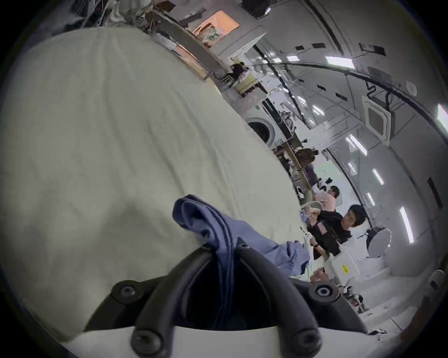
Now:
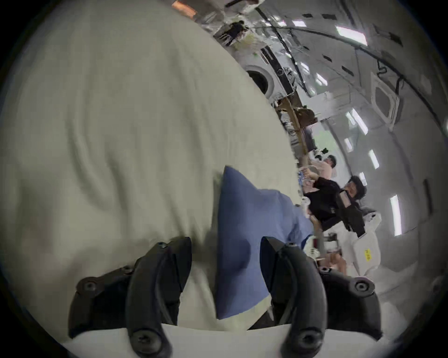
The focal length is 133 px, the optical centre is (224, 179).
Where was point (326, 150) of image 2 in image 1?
[330, 180]
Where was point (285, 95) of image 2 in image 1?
[285, 140]
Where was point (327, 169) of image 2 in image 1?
[330, 200]
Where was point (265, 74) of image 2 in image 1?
[266, 124]
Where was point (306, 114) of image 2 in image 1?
[305, 154]
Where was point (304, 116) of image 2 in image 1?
[303, 156]
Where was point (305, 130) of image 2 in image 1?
[306, 167]
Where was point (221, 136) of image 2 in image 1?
[242, 211]
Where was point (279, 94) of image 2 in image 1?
[279, 140]
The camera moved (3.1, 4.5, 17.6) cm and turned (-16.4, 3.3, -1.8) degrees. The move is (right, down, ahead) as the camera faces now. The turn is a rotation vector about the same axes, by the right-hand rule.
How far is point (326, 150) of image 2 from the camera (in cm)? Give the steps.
Match in image 1: (330, 180)
Lens distortion: too large to triangulate
Depth by eye: about 373.8 cm
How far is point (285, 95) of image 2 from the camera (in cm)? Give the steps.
Match in image 1: (285, 140)
Lens distortion: too large to triangulate
Depth by eye: about 111.8 cm
